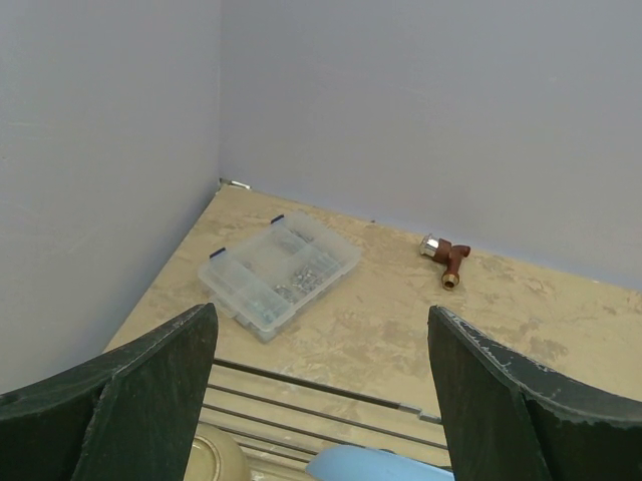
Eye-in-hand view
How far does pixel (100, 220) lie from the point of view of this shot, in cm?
49.3
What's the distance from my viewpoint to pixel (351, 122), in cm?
69.4
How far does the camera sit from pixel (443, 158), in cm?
69.3
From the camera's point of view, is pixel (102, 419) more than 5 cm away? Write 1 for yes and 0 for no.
1
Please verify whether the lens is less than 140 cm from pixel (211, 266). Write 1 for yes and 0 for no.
1
